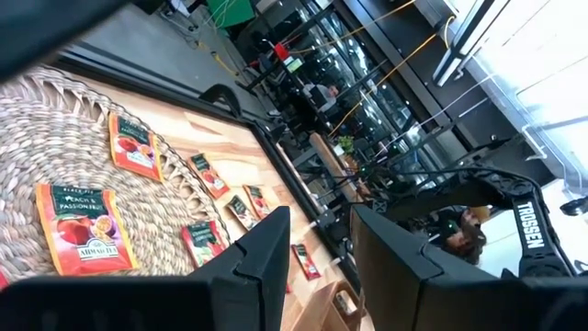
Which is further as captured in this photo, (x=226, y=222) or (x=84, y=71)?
(x=226, y=222)

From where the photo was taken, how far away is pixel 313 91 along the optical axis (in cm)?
359.9

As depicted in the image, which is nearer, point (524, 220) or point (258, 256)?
point (258, 256)

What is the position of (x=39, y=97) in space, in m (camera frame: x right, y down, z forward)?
(-0.238, -0.067, 0.274)

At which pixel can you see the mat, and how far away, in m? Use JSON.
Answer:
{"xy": [37, 130], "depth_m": 0.252}

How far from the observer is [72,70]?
337 millimetres

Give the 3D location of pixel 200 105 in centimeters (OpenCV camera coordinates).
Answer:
(-18.8, -12.5, 58.6)

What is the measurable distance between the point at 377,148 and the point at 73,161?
11.320 feet

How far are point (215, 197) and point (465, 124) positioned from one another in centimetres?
375.6

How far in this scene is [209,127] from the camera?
0.586m

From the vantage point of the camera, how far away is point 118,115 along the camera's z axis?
1.160 feet

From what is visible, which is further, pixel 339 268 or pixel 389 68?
pixel 389 68

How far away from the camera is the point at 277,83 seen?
3.810m

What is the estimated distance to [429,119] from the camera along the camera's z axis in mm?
3532

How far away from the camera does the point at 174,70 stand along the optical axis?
2835 millimetres

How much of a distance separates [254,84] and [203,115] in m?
3.427

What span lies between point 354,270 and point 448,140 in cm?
321.3

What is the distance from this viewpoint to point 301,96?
3.662m
